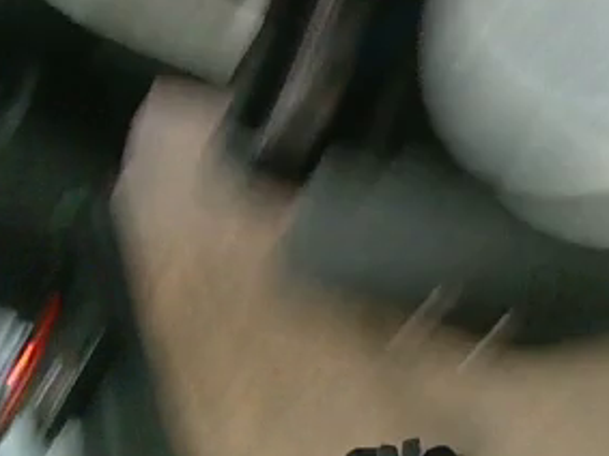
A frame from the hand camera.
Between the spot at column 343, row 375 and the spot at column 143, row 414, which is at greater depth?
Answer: The spot at column 143, row 414.
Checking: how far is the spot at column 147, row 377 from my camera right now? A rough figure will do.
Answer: 32 cm.
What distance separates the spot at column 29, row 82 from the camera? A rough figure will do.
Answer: 24 cm.
